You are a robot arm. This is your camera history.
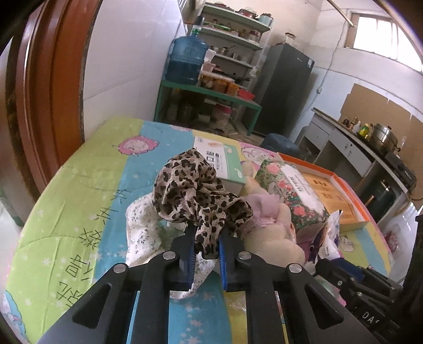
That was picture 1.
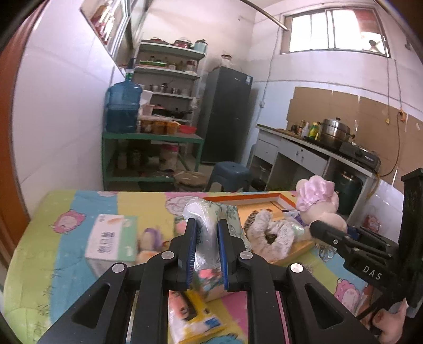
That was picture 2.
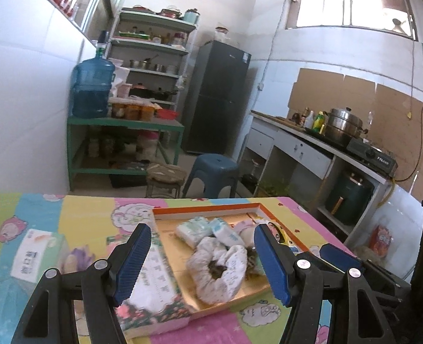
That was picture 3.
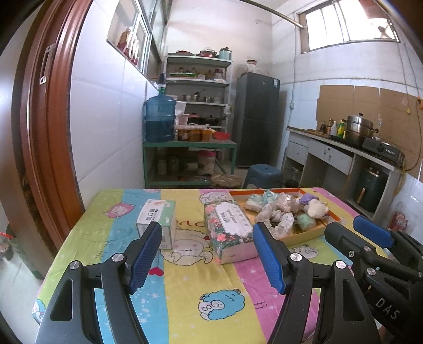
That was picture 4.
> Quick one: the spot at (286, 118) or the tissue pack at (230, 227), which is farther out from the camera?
spot at (286, 118)
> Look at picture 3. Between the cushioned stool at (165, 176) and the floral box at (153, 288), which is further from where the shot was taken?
cushioned stool
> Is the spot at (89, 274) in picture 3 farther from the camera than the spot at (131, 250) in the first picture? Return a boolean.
False
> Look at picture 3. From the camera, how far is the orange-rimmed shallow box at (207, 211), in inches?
17.1
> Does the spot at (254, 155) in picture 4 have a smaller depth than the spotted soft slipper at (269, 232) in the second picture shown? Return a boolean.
False
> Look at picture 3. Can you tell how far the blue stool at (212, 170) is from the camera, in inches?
47.1
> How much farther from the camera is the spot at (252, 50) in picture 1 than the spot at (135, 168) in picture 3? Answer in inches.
17.8
